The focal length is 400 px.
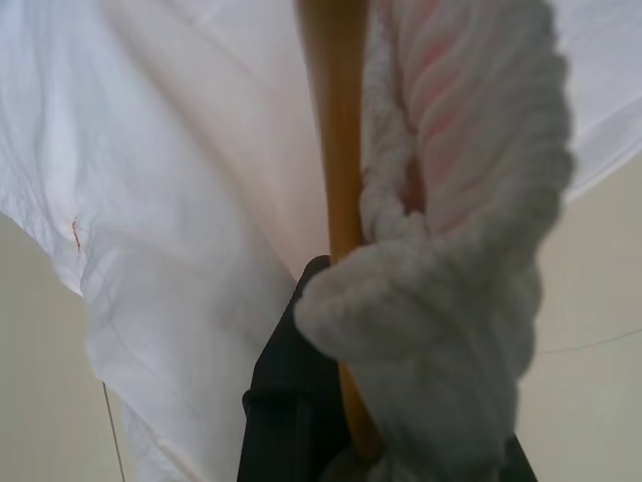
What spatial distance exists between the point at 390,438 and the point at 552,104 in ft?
0.320

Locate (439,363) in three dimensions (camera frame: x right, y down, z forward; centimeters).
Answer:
(2.1, 2.1, 6.8)

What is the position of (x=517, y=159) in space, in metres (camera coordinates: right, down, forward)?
(0.049, -0.021, 0.098)

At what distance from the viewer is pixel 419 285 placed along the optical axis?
0.240 ft

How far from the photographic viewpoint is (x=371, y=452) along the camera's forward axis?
6.7cm

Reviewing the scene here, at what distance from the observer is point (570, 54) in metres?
0.118

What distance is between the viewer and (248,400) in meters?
0.068

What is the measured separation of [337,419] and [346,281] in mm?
25

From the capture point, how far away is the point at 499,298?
88 mm

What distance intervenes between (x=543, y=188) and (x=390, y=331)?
72mm

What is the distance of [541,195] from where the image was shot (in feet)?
0.362

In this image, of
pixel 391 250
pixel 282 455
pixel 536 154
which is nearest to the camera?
pixel 282 455

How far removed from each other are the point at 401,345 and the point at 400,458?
0.018 m

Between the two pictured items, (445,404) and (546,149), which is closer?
(445,404)

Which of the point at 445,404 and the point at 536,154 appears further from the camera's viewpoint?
the point at 536,154

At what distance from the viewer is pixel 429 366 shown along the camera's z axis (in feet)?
0.222

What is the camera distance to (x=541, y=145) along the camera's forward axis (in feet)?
0.351

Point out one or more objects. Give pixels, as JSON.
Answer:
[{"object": "tan wire hanger", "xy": [337, 150]}]
